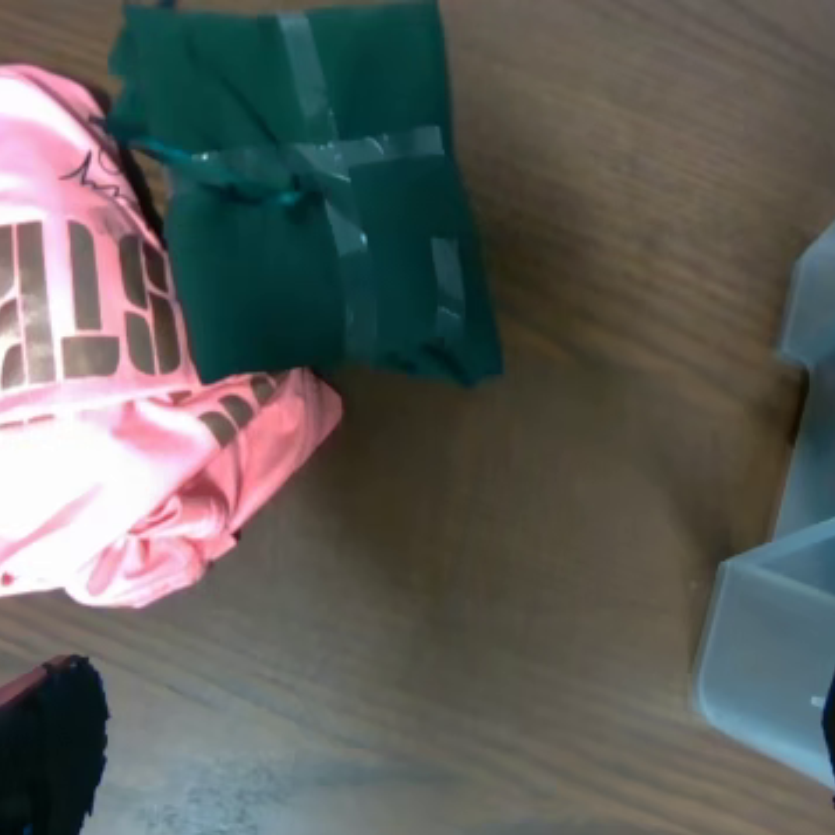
[request] Is it true that the pink garment near column 61, row 468 is anywhere but the right half of the image?
[reply] yes
[request] Would the test x > width / 2 evaluate to true for the pink garment near column 61, row 468?
[reply] no
